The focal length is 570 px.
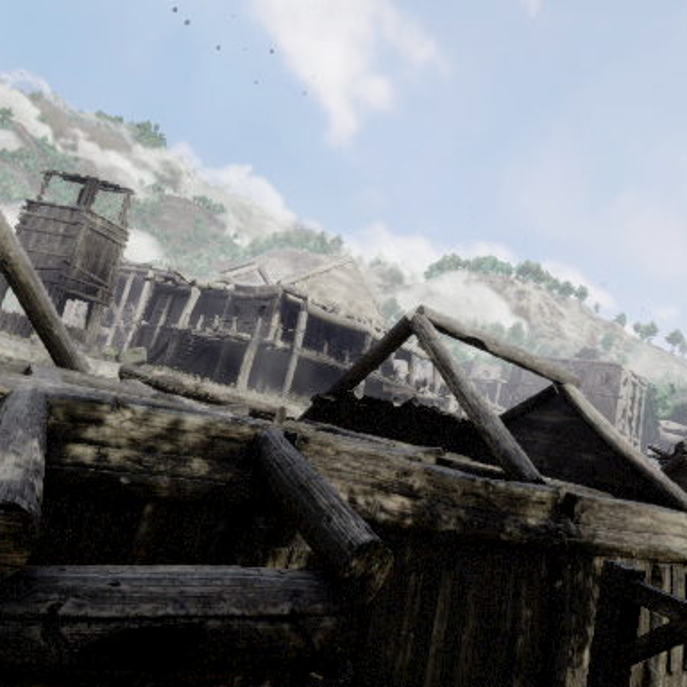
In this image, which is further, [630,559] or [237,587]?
[630,559]

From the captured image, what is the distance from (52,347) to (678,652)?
12.0 meters

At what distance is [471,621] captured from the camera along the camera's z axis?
7404 mm

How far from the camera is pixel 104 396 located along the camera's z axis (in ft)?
19.4

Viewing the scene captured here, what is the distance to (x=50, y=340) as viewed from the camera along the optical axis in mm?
10959

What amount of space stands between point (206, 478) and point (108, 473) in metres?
0.88

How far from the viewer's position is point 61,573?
344cm

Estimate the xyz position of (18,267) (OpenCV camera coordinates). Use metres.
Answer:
(-5.52, -1.34, 10.16)

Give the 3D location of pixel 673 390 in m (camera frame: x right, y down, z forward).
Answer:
(37.09, 5.21, 62.12)

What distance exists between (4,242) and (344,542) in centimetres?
863

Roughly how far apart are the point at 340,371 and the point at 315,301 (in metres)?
4.74

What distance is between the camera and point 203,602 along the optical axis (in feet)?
11.9

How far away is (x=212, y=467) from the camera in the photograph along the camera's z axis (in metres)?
5.83

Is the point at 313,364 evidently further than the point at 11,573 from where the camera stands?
Yes

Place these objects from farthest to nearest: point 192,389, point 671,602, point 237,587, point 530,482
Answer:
point 192,389 → point 530,482 → point 671,602 → point 237,587

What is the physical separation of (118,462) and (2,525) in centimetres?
228

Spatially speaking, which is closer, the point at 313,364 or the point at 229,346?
the point at 229,346

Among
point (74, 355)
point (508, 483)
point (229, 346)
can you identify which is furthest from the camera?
point (229, 346)

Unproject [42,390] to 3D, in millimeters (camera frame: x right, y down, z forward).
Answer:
(-2647, 402, 5294)

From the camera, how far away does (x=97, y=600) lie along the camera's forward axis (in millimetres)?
3378

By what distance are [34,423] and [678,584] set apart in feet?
32.8

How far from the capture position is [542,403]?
49.5 feet

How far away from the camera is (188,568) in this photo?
12.6 ft
